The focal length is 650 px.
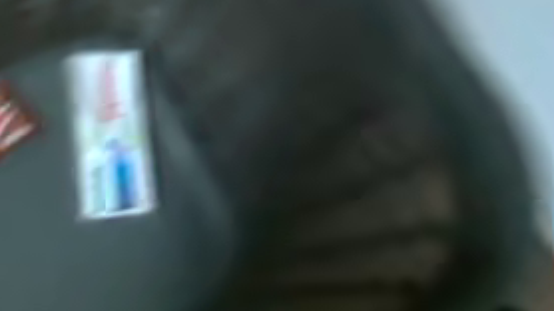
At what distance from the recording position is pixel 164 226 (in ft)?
1.57

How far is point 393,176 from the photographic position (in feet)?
1.21

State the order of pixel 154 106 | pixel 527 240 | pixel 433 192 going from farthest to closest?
pixel 154 106 → pixel 433 192 → pixel 527 240

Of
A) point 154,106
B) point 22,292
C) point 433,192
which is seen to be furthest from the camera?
point 154,106

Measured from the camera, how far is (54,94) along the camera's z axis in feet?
1.55

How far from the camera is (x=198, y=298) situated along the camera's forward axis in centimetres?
47.1

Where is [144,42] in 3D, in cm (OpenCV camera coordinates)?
(-10.6, -9.0, 50.5)

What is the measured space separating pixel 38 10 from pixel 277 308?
9.94 inches

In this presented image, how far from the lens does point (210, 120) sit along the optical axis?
496mm

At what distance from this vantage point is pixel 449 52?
0.32 m

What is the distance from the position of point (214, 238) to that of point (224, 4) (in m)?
0.18

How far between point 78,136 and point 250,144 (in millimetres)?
128

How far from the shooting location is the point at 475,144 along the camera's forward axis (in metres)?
0.32

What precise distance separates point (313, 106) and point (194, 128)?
0.14 meters

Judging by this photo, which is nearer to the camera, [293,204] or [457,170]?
[457,170]

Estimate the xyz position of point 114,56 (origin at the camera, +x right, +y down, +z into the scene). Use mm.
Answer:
(-128, -78, 495)

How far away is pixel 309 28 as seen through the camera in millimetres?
372

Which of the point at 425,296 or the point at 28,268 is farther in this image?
the point at 28,268

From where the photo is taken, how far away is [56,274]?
0.44 metres

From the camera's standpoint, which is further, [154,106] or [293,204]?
[154,106]

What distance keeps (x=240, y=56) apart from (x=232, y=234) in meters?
0.14

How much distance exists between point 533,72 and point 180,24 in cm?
29.7

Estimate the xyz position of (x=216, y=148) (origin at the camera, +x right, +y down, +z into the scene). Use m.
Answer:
(-0.048, -0.006, 0.505)
